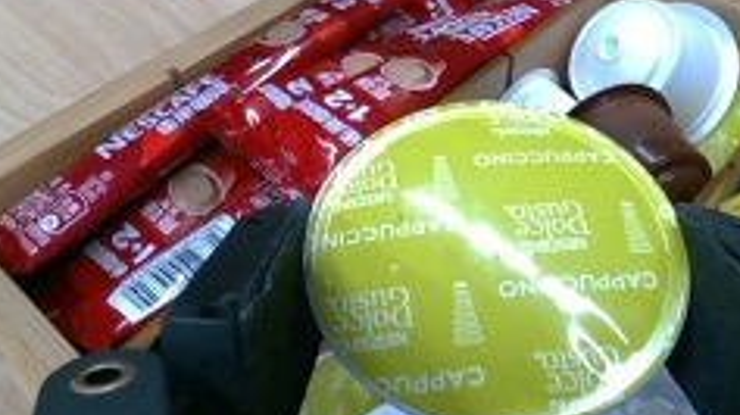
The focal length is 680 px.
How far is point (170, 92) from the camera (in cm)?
19.5
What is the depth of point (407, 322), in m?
0.08
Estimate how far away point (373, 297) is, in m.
0.08
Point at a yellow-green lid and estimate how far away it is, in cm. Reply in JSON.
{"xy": [498, 269], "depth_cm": 8.1}
